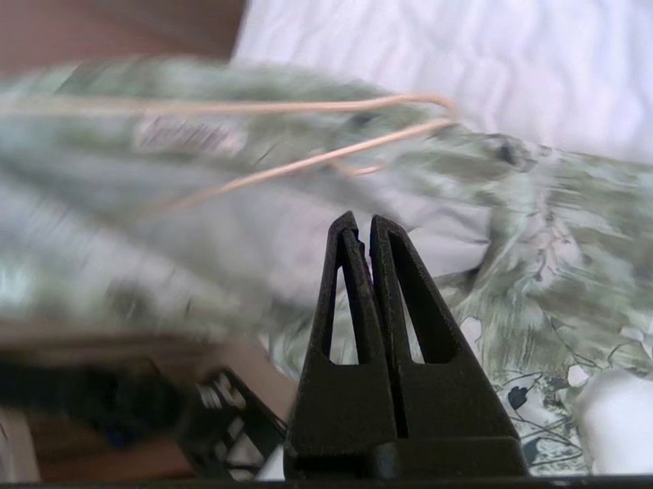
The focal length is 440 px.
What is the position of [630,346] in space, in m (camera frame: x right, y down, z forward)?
(0.220, 0.074, 0.308)

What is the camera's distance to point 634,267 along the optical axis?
0.30 metres

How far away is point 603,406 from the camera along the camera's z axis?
32.1cm

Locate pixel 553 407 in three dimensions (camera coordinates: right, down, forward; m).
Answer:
(0.168, 0.121, 0.317)

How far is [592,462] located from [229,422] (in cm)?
52.3

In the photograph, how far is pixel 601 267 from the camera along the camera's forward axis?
12.12 inches

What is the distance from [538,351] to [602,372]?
1.86 inches

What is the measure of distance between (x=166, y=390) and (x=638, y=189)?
58.6cm

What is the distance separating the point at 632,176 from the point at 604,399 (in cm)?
16.7

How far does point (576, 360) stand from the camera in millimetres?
312

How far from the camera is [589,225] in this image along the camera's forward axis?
0.31 meters

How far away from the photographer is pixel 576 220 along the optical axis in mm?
316

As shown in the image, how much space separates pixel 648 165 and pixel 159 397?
23.66 inches

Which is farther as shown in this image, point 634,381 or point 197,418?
point 197,418

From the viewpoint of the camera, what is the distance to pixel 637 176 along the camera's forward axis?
1.017 feet

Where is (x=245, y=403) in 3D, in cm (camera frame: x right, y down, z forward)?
(-12.9, 25.6, 69.8)

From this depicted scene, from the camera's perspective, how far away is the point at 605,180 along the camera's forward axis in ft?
1.03

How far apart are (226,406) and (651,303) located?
1.939 ft

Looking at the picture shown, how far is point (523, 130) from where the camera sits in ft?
1.33
